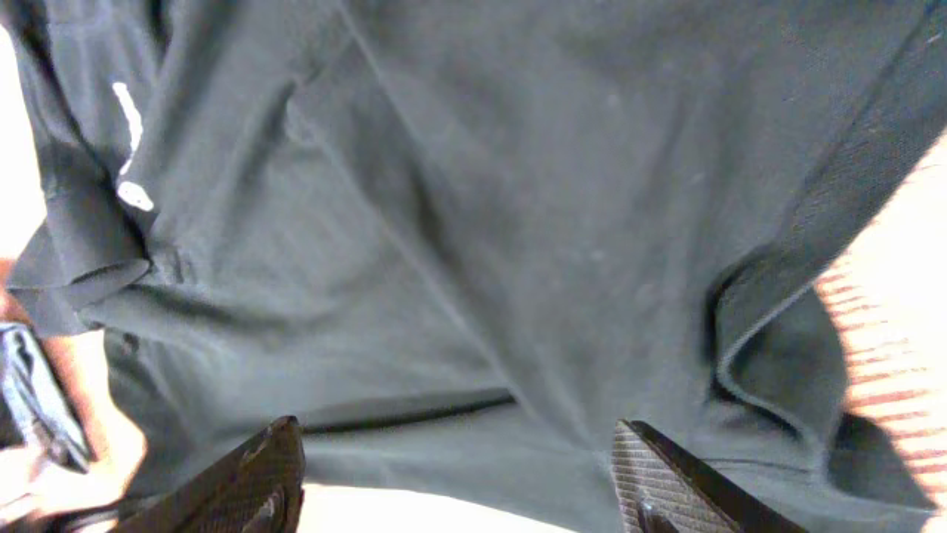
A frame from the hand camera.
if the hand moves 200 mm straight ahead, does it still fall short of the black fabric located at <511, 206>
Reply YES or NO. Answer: NO.
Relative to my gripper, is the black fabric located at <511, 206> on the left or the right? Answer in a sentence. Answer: Aligning the TCP with the black fabric located at <511, 206> requires a shift to the right.
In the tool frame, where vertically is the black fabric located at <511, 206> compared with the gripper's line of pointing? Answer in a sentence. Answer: The gripper's vertical error to the black fabric located at <511, 206>, expressed in its own frame, is 7 mm up.
